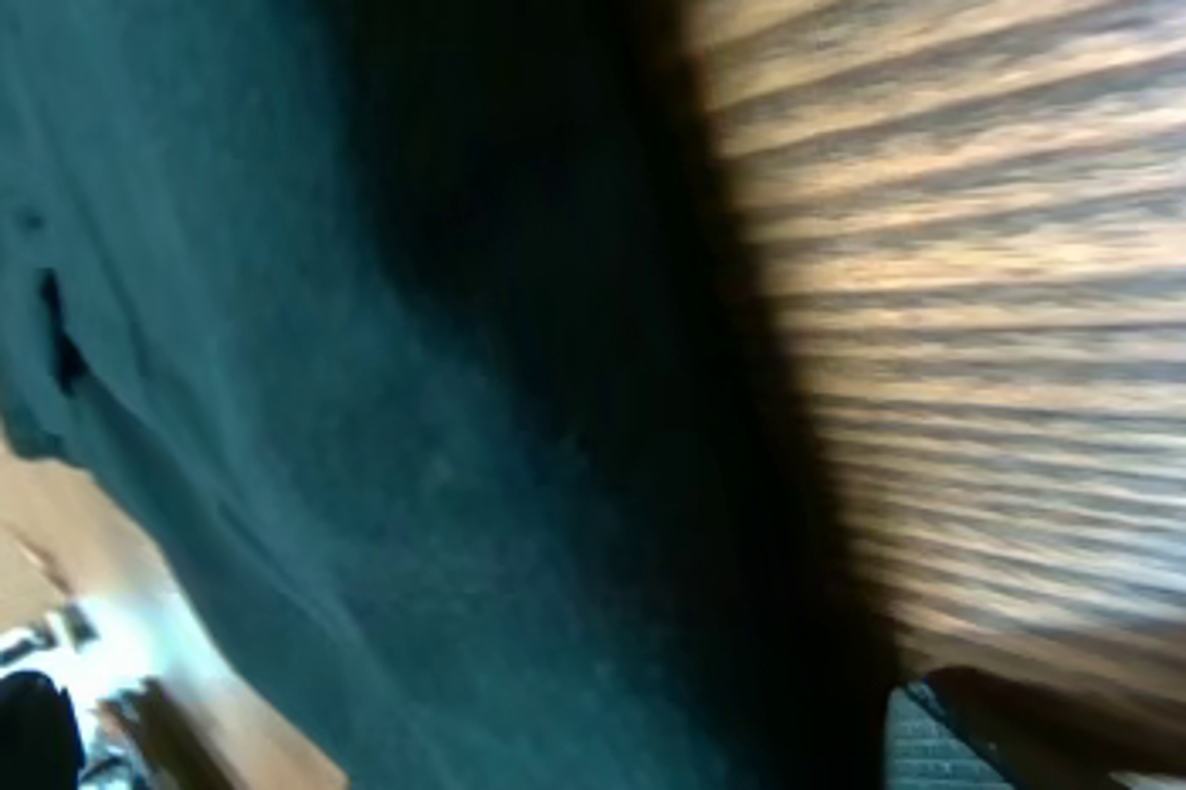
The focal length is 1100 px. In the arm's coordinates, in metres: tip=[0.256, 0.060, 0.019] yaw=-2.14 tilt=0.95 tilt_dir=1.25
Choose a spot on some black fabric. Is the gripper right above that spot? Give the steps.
Black fabric: pixel (387, 405)
Spot straight below the gripper: (572, 673)
Error right in the picture ≈ -0.021 m
Error up in the picture ≈ 0.020 m
Picture right, in the arm's axes = (cos(yaw), sin(yaw)) = (cos(-2.14), sin(-2.14)) = (-0.539, -0.842)
Picture up, in the arm's axes = (-sin(yaw), cos(yaw)) = (0.842, -0.539)
Move = error right * picture right + error up * picture up = -0.021 * (-0.539, -0.842) + 0.020 * (0.842, -0.539) = (0.028, 0.007) m
Target = tip + move = (0.256, 0.060) + (0.028, 0.007) = (0.284, 0.067) m
Distance to move = sqrt(0.028^2 + 0.007^2) = 0.029 m
Lined up (within 0.02 m)? 0.029 >= 0.02, so no
